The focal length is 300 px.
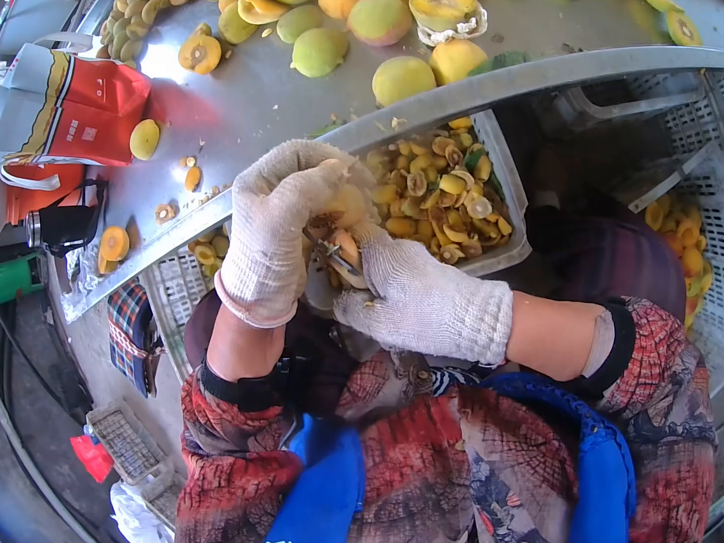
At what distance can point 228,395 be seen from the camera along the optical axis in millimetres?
202

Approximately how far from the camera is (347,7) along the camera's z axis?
22.9cm

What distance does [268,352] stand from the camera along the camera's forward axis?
0.217m

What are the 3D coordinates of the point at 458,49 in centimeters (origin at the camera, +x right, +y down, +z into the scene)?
(8.8, -20.0, 20.7)

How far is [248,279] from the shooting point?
16.4cm

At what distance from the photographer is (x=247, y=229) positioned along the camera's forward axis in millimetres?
155

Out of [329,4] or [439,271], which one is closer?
[439,271]

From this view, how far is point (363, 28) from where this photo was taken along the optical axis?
0.725ft

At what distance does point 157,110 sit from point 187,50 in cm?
14.2

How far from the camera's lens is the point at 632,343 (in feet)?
0.447

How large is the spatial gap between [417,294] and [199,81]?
425mm

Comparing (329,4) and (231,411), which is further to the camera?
(329,4)

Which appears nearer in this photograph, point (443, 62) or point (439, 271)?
point (439, 271)

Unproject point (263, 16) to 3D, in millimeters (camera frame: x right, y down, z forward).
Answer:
(-115, -294, 240)

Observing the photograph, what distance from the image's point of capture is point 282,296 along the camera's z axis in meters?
0.179

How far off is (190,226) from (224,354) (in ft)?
0.582

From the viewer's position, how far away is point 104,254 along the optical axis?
1.273 feet

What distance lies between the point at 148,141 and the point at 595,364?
1.923ft

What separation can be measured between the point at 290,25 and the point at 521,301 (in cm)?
36.0

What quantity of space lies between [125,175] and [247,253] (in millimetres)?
470

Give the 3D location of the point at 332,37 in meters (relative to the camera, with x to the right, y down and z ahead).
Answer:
(-0.030, -0.238, 0.237)
